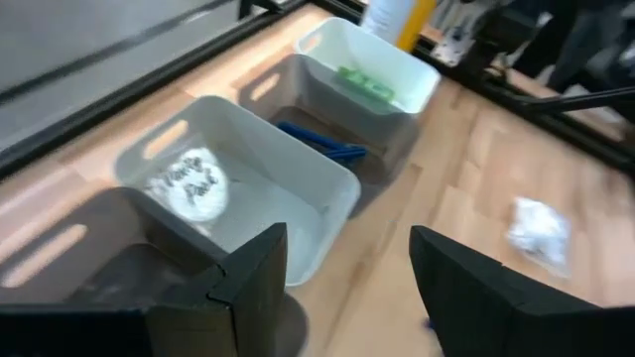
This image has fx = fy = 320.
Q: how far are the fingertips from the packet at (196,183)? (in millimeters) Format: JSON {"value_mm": 250}
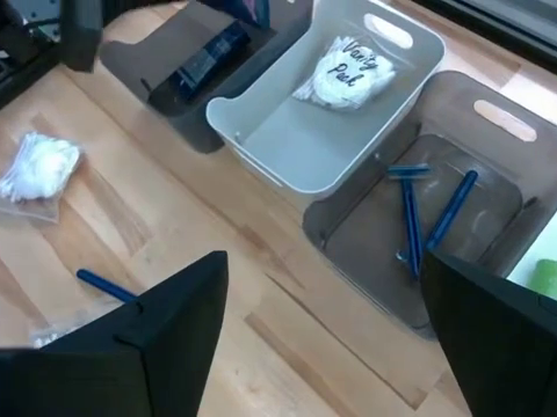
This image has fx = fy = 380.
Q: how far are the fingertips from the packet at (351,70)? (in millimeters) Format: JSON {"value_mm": 316}
